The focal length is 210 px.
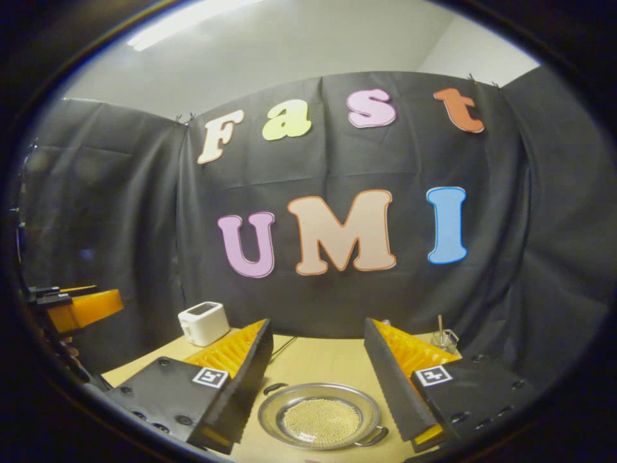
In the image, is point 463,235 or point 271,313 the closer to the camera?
point 463,235

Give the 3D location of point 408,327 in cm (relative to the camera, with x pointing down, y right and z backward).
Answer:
(45.7, 41.5, -70.6)

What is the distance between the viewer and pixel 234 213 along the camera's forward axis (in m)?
0.87

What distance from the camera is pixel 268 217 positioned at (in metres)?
0.82

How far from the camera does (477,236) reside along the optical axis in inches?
24.52

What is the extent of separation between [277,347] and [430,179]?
0.96 metres

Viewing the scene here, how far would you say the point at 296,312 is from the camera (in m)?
0.80

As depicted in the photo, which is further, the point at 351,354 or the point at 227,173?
the point at 227,173

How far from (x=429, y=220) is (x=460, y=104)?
0.70 metres

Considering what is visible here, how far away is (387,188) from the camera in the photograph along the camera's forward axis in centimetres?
69.6

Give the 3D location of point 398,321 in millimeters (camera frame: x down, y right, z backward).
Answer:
(419, 363, -713)

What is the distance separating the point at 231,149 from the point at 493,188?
3.971 feet

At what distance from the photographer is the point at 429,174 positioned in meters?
0.66

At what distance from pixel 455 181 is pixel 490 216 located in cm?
23.5

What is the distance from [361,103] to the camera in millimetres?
720

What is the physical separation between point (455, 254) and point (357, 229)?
411 millimetres

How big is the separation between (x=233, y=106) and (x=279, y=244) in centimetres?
93.0

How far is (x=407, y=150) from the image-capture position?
67.3 centimetres

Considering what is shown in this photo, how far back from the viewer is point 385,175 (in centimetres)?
69.6

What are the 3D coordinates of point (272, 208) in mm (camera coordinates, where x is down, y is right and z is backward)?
(-107, -147, -820)

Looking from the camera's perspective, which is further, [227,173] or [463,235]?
[227,173]
